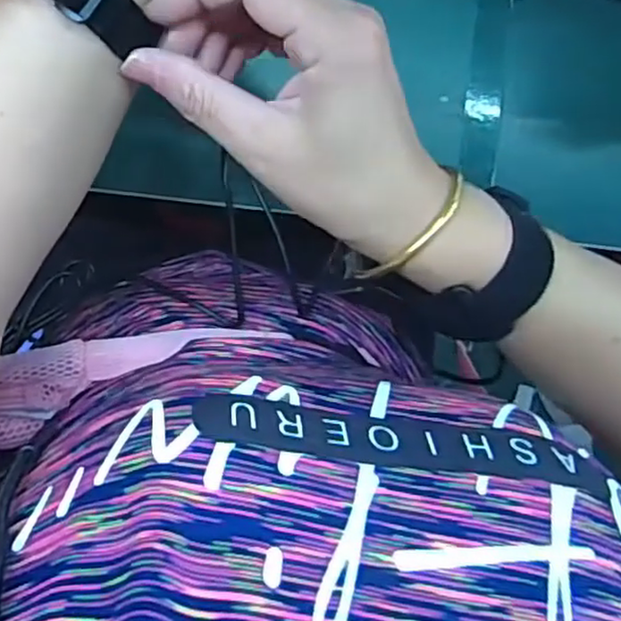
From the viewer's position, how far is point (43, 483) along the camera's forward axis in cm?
20.3

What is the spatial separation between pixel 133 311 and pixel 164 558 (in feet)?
0.740

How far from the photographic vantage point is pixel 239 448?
20.6 cm

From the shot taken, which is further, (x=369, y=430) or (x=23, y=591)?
(x=369, y=430)

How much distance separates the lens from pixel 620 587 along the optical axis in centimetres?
21.6

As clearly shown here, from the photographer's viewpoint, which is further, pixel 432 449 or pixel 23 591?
pixel 432 449

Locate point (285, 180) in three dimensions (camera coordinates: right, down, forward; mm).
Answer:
(-11, -52, 246)

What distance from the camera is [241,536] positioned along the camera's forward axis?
0.190 m

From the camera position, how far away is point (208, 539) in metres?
0.186

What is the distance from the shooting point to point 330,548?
19.4 cm

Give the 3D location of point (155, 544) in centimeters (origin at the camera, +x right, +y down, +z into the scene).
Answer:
(-4.1, 5.6, 17.8)

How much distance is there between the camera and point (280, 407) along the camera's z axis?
0.729 feet

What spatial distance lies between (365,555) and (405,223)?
117mm

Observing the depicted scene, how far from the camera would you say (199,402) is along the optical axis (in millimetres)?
215

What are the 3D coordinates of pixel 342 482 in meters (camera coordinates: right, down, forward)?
(0.007, 0.046, 0.210)

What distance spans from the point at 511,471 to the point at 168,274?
0.938 ft

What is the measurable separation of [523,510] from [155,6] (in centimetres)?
21.3

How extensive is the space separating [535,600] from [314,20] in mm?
184

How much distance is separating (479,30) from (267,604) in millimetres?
365

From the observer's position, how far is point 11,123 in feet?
0.720
